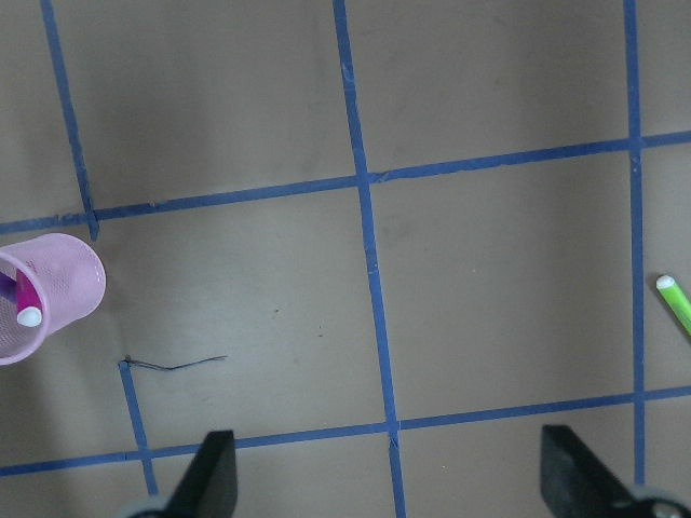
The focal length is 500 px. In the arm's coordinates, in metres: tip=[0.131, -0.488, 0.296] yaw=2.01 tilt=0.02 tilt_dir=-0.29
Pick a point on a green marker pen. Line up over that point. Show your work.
Green marker pen: pixel (667, 286)
Going straight down, the gripper lands at: (366, 280)
Gap right in the image: about 0.266 m
Gap up in the image: about -0.009 m
Image right, in the arm's axes = (cos(yaw), sin(yaw)) = (cos(2.01), sin(2.01)) = (-0.425, 0.905)
Image up, in the arm's axes = (-sin(yaw), cos(yaw)) = (-0.905, -0.425)
Move = gap right * image right + gap up * image up = 0.266 * (-0.425, 0.905) + (-0.009) * (-0.905, -0.425) = (-0.105, 0.245) m
New position = tip + move = (0.131, -0.488) + (-0.105, 0.245) = (0.026, -0.243) m
Length of the move = sqrt((-0.105)^2 + 0.245^2) = 0.267 m
Lined up before moving (within 0.02 m)? 0.267 >= 0.02, so no
